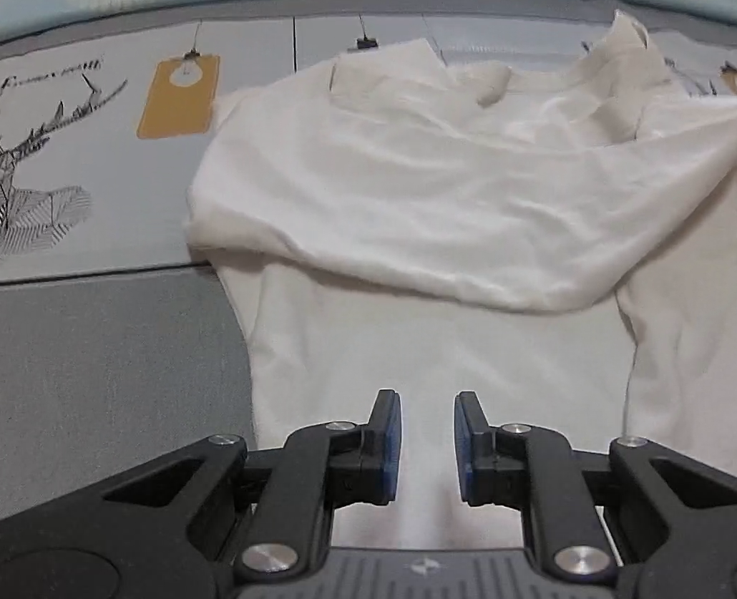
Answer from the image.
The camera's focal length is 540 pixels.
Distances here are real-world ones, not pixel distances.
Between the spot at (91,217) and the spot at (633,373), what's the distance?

13.9 inches

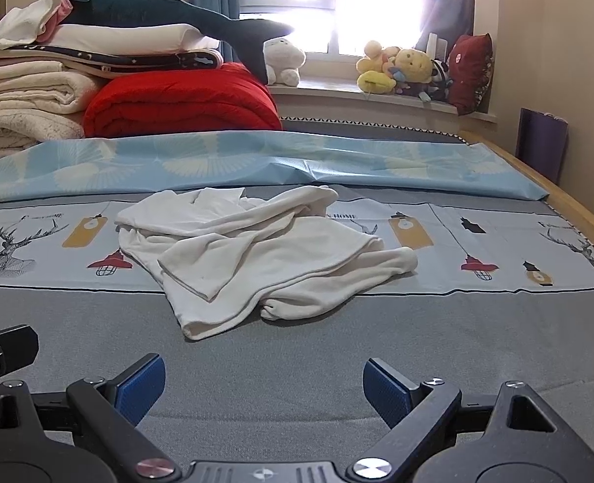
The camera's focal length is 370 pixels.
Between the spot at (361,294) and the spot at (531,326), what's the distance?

10.5 inches

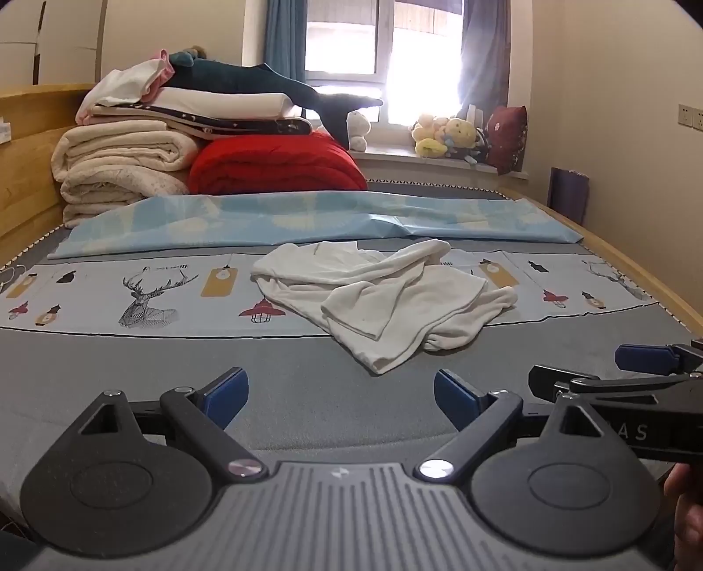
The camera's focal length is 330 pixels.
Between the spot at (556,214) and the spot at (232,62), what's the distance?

62.1 inches

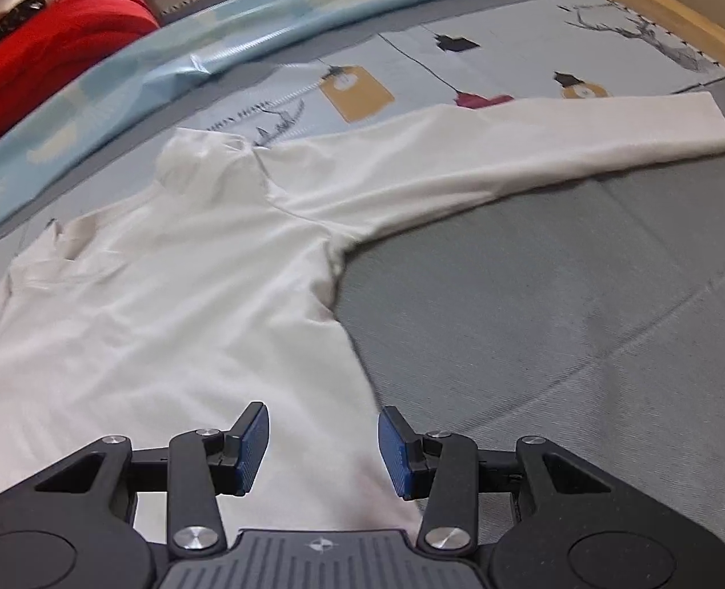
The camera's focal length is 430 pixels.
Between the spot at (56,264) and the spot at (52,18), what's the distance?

23.0 inches

